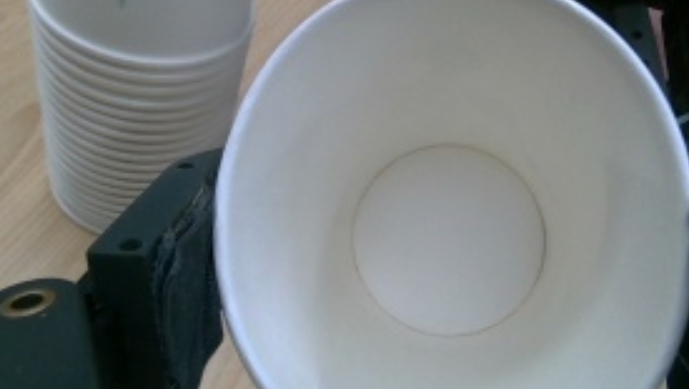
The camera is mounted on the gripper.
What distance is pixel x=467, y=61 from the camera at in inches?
From the viewpoint of this photo, pixel x=467, y=61 is 4 in away.

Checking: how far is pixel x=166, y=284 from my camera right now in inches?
The photo places pixel x=166, y=284 at a depth of 3 in.

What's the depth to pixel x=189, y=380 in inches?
Measured from the camera, pixel x=189, y=380 is 3 in away.

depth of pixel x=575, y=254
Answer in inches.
From the viewpoint of this photo, pixel x=575, y=254 is 4 in away.

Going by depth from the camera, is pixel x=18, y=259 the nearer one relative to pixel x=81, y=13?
Nope

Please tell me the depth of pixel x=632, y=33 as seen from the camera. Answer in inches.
Pixel x=632, y=33 lies at roughly 6 in from the camera.

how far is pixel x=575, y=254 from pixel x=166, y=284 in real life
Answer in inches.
The estimated distance from pixel x=575, y=254 to pixel x=166, y=284 is 3 in.

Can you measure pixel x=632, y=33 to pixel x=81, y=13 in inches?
Pixel x=632, y=33 and pixel x=81, y=13 are 7 in apart.

